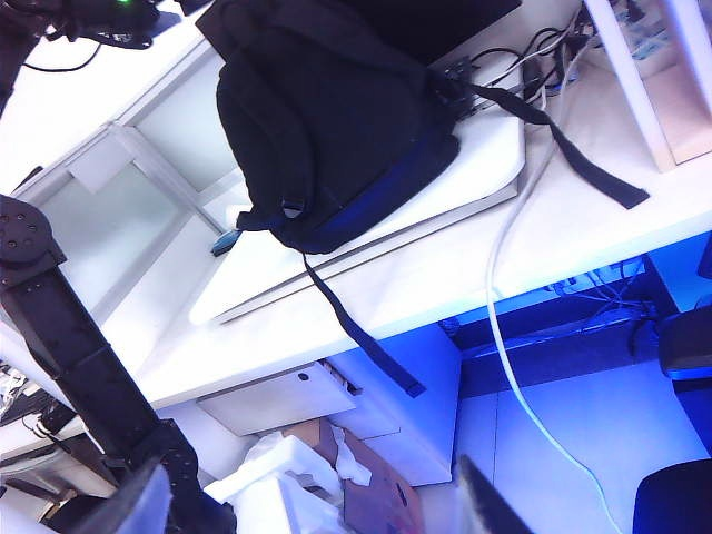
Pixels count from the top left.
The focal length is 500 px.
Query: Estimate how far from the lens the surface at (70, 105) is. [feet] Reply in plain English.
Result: It's 4 feet away.
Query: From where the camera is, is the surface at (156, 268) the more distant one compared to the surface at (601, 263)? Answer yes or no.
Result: yes
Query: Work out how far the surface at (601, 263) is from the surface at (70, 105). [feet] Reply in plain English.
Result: Approximately 5 feet.
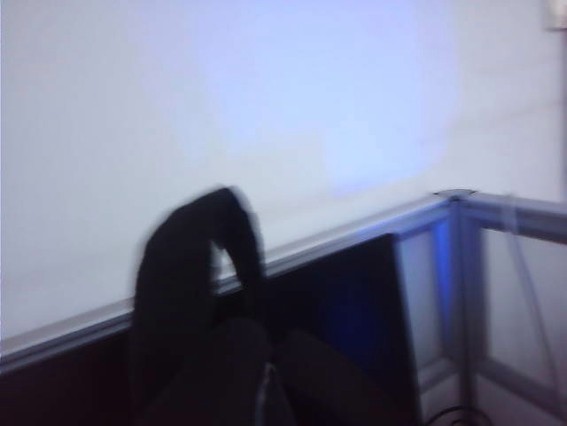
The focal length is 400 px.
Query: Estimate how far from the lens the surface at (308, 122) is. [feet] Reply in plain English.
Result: It's 2 feet away.
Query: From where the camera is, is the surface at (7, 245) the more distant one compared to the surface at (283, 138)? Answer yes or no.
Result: no
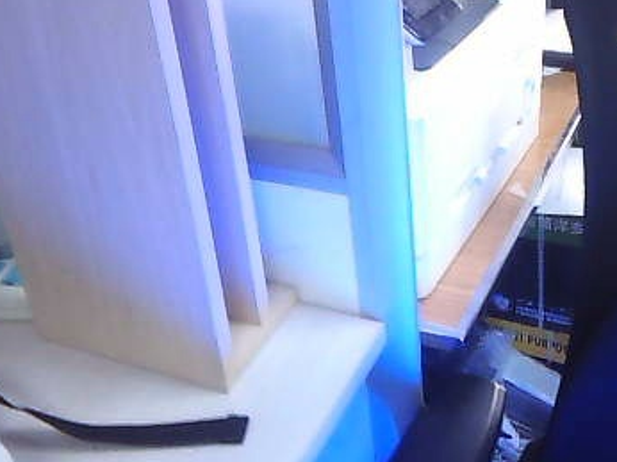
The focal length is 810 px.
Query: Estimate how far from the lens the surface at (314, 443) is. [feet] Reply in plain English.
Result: It's 2 feet away.
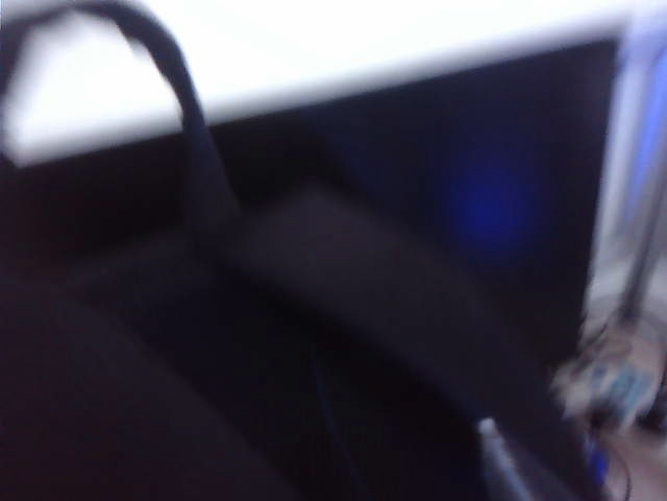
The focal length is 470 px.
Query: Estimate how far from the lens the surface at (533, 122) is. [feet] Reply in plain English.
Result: It's 1 foot away.
